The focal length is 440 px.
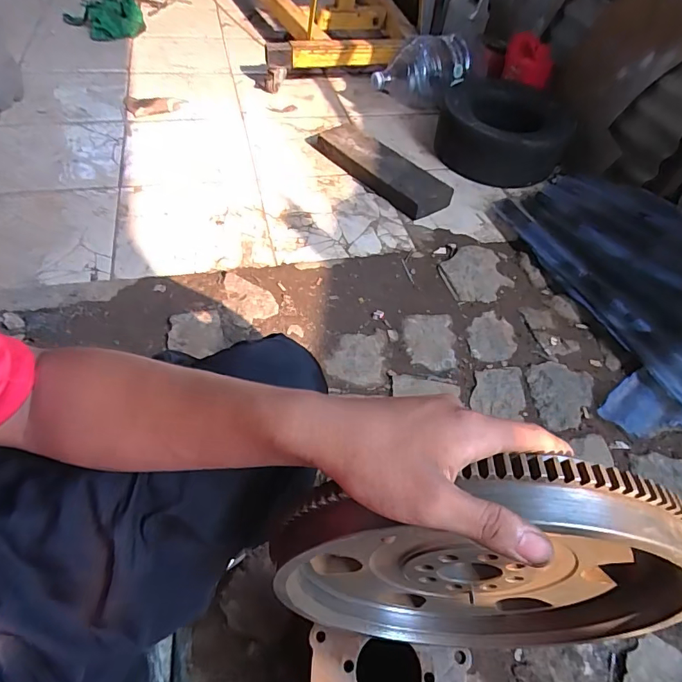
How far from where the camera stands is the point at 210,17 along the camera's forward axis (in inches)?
78.98

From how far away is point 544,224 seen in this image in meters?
1.343

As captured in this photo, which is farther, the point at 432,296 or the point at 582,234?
the point at 582,234

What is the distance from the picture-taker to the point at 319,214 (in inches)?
52.26

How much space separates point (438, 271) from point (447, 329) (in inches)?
8.36

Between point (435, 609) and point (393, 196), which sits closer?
point (435, 609)

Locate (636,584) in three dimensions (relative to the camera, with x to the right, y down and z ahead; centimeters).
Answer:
(23.7, 19.4, 35.4)

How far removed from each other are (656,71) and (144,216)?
4.920 feet

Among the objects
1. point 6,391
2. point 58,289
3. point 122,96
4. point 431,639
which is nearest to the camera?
point 6,391

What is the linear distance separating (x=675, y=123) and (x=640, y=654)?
1282 mm

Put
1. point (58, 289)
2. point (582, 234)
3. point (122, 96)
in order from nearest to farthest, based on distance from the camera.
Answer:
point (58, 289)
point (582, 234)
point (122, 96)

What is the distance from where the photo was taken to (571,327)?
1.113m

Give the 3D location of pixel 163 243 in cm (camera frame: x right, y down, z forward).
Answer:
(-46.9, -25.9, 116.9)

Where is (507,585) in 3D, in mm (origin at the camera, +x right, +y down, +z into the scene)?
(141, 208, 376)

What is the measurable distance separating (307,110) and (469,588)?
1762mm

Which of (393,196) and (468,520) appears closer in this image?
(468,520)

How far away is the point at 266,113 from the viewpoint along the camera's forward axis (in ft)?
5.614

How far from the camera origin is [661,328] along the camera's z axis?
3.421 feet

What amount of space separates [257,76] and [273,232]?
2.848 feet

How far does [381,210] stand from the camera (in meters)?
1.382

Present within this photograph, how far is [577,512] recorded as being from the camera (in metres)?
0.240

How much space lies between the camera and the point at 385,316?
1.108 meters

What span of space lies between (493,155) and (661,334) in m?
0.754
